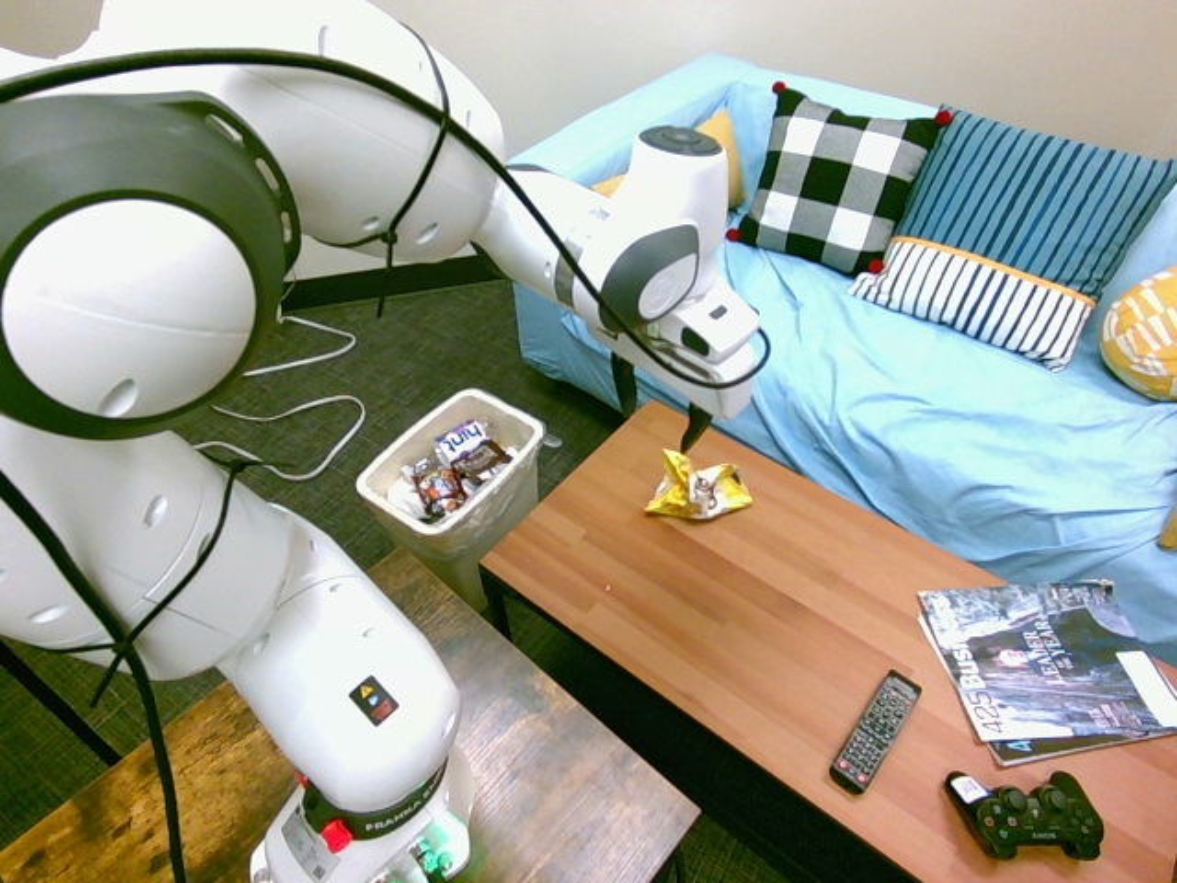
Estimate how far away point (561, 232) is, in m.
0.565
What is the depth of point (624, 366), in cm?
80.1
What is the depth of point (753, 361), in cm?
68.7
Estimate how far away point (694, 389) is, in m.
0.720
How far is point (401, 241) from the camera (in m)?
0.369
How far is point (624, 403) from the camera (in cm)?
84.2
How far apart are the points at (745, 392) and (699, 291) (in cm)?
11.5
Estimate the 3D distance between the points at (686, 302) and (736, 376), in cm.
8.5
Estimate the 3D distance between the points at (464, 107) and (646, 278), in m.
0.230
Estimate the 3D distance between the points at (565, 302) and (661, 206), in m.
0.107
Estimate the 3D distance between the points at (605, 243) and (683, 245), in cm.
6.3
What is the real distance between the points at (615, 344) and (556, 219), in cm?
22.7
